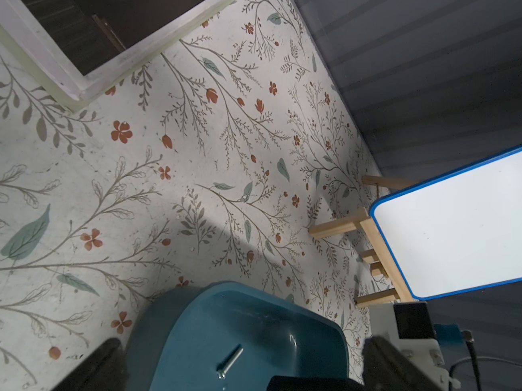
Straight-line distance, gripper fingertips to the thin screw at (227, 365), in cm? Just the number.
19.0

